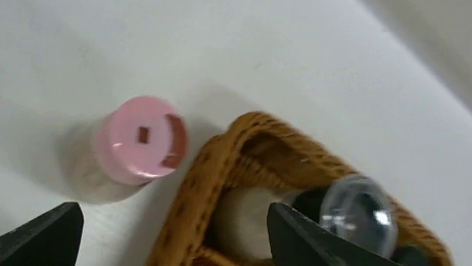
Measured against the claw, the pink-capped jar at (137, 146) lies left.
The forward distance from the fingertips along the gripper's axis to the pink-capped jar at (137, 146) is 6 cm.
